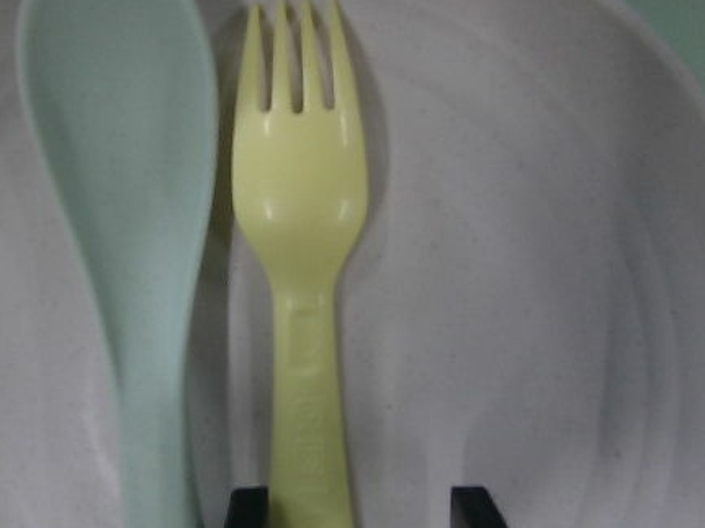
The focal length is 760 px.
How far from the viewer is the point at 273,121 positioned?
0.141m

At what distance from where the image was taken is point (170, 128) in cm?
14.4

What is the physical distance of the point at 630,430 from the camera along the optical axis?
0.165 m

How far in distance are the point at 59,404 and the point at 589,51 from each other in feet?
0.410

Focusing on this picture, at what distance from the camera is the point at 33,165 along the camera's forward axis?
0.492ft

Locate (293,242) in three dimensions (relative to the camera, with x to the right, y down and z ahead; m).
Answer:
(-0.011, -0.004, 0.145)

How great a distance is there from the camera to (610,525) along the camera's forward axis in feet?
0.547

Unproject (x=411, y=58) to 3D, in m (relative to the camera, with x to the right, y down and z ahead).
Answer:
(0.011, -0.040, 0.150)

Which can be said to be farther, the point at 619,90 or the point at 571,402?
the point at 571,402

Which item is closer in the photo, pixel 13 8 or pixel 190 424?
pixel 13 8

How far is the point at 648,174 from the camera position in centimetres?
14.7

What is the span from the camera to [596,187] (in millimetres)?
153

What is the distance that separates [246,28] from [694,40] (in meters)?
0.092

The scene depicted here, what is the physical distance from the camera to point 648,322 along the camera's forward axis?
0.163m

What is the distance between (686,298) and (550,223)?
3.1 centimetres

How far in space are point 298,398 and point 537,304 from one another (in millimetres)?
53

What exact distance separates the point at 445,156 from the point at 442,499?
0.072 m

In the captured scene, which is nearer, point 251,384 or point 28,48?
point 28,48

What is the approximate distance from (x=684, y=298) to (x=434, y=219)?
0.052 meters

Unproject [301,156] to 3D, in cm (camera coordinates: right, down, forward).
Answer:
(-1.0, -2.0, 14.2)

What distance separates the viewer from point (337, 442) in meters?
0.151
